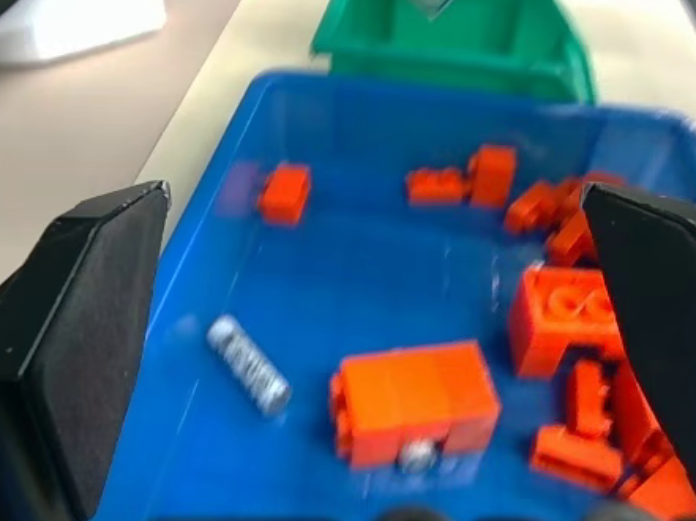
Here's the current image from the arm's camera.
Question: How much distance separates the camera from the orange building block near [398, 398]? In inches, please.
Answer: 8.8 in

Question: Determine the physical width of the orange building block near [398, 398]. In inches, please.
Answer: 1.2 in

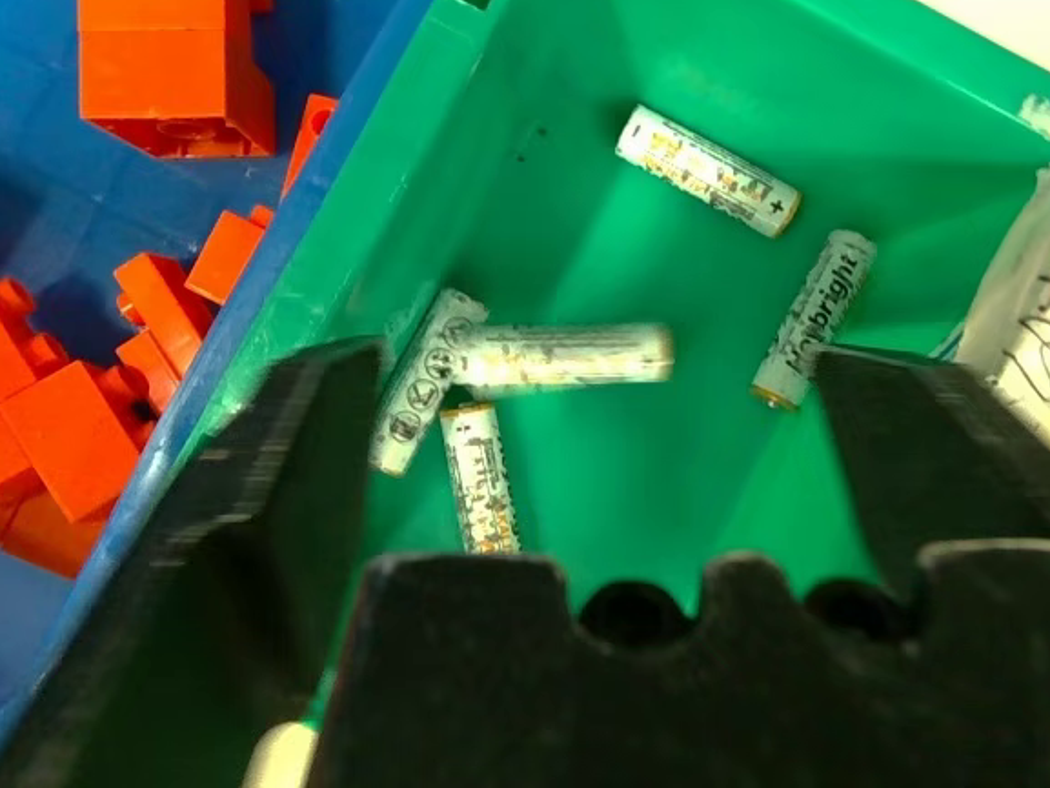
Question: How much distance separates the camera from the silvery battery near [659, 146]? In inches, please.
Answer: 7.1 in

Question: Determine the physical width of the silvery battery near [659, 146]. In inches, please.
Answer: 0.5 in

